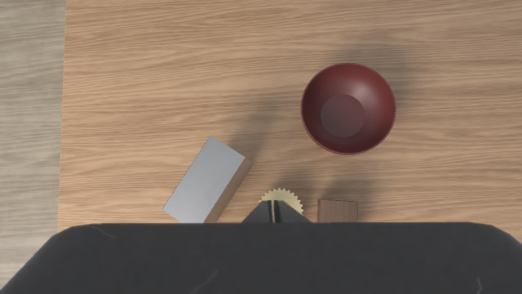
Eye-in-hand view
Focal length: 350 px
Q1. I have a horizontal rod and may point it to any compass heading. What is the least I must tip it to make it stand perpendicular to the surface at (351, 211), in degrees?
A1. approx. 90°

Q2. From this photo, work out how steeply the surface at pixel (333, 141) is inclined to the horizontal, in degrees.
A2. approx. 37°

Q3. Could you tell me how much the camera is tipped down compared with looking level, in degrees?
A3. approx. 81°

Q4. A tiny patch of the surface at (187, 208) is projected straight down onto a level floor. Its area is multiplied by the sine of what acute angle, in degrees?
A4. approx. 90°

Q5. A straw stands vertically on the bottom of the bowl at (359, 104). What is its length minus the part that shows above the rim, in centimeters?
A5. approx. 3 centimetres

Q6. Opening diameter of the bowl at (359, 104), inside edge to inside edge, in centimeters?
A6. approx. 8 centimetres

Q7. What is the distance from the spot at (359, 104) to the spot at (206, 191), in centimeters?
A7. approx. 17 centimetres

